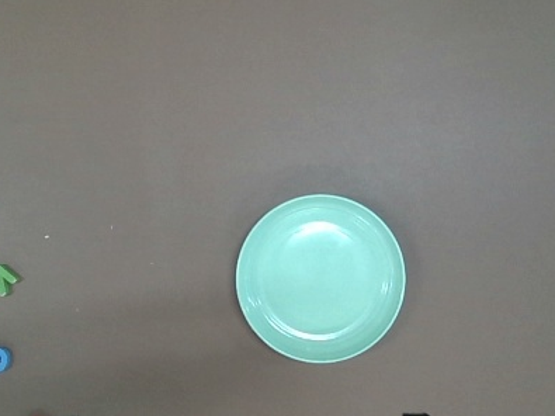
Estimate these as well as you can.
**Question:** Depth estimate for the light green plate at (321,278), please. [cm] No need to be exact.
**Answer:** roughly 65 centimetres

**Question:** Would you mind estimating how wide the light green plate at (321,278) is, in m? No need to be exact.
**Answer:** roughly 0.20 metres

